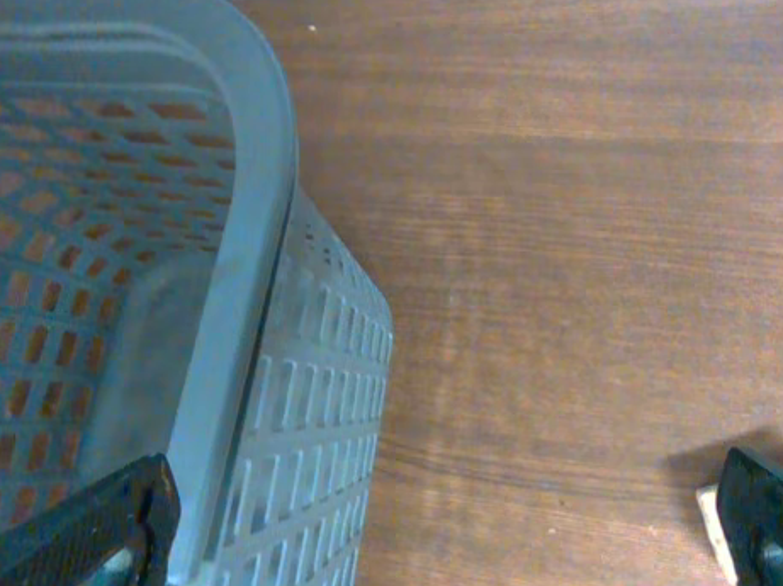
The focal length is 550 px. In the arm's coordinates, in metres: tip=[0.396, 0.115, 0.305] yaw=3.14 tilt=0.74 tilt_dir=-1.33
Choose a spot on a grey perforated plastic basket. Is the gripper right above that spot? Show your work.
Grey perforated plastic basket: pixel (150, 311)
Going straight down, the gripper lands at: (543, 444)
Error right in the picture ≈ -0.315 m
Error up in the picture ≈ 0.101 m
Picture right, in the arm's axes = (cos(yaw), sin(yaw)) = (cos(3.14), sin(3.14)) = (-1.000, 0.002)
Picture up, in the arm's axes = (-sin(yaw), cos(yaw)) = (-0.002, -1.000)
Move = error right × picture right + error up × picture up = -0.315 × (-1.000, 0.002) + 0.101 × (-0.002, -1.000) = (0.315, -0.102) m
Target = tip + move = (0.396, 0.115) + (0.315, -0.102) = (0.711, 0.013) m
Distance to move = √(0.315² + (-0.102)²) = 0.331 m
Lined up (within 0.02 m)? 0.331 ≥ 0.02, so no
